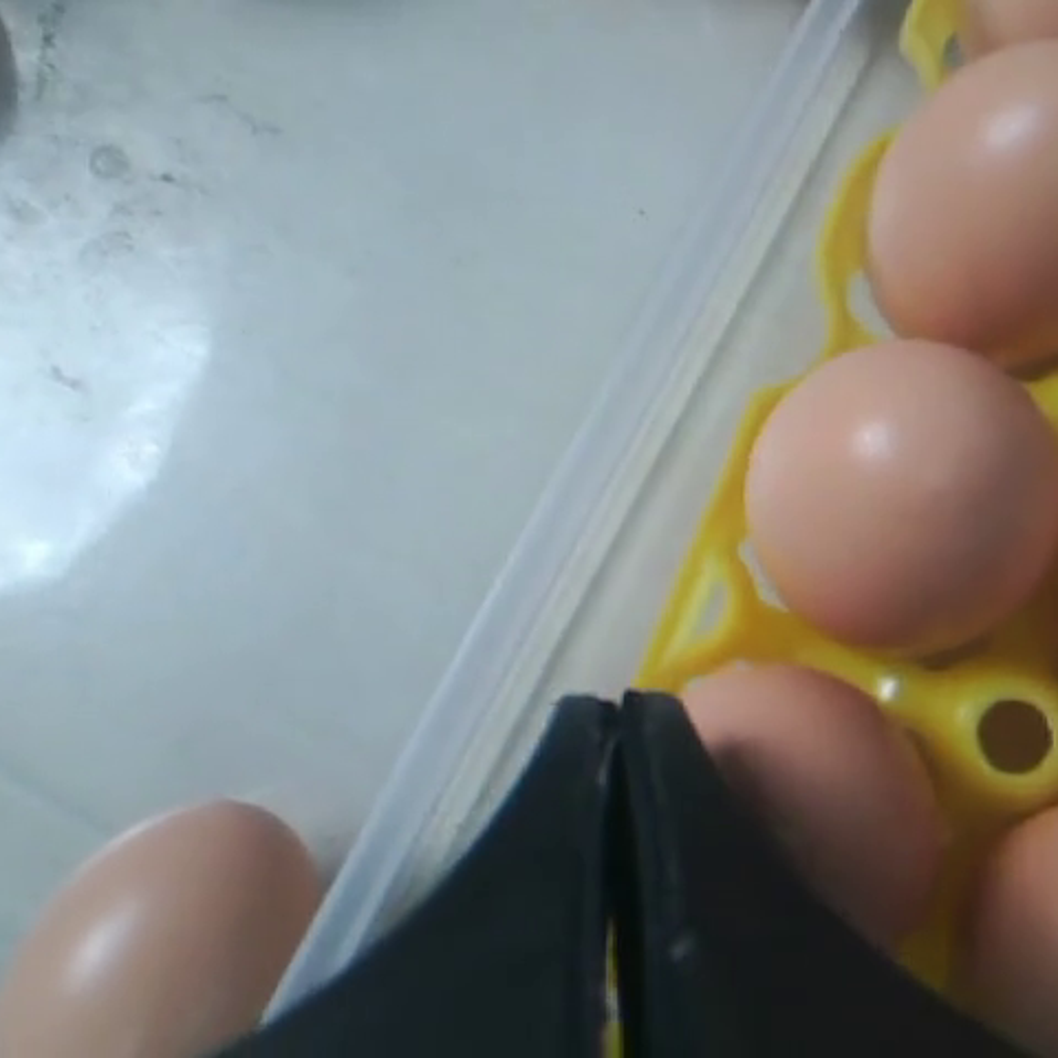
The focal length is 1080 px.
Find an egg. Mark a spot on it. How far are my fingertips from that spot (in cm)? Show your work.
Where the fingertips would meet: at (622, 771), depth ≈ 12.0 cm
Egg: at (162, 948), depth ≈ 14.7 cm
Forward = object depth − fingertip depth = 14.7 − 12.0 = 2.7 cm
Right of the fingertips ≈ -6.2 cm
Down from the fingertips ≈ 3.1 cm
Straight-line distance = √(forward² + right² + down²) = √(2.7² + (-6.2)² + 3.1²) = 7.4 cm
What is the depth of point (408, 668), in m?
0.204
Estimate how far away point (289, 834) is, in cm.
17.2
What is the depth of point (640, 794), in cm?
9.4
